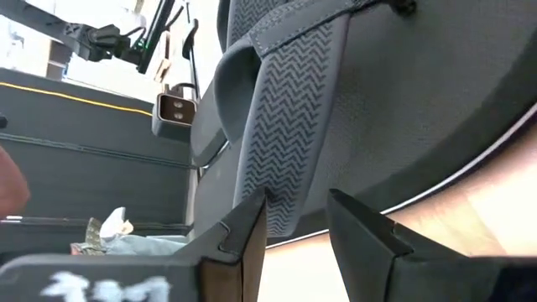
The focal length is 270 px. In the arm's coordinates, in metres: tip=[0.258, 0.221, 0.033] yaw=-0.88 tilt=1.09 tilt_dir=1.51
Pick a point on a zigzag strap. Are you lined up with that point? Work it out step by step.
Zigzag strap: at (285, 110)
Going straight down, the gripper lands at: (296, 198)
Error right in the picture ≈ 0.015 m (as if seen from straight overhead; perspective puts the point's pixel left of the landing spot)
Error up in the picture ≈ 0.028 m
Picture right, in the arm's axes = (cos(yaw), sin(yaw)) = (cos(-0.88), sin(-0.88)) = (0.637, -0.771)
Picture up, in the arm's axes = (-sin(yaw), cos(yaw)) = (0.771, 0.637)
Move = error right × picture right + error up × picture up = 0.015 × (0.637, -0.771) + 0.028 × (0.771, 0.637) = (0.031, 0.006) m
Target = tip + move = (0.258, 0.221) + (0.031, 0.006) = (0.289, 0.227) m
Length of the move = √(0.031² + 0.006²) = 0.032 m
Lined up (within 0.02 m)? 0.032 ≥ 0.02, so no
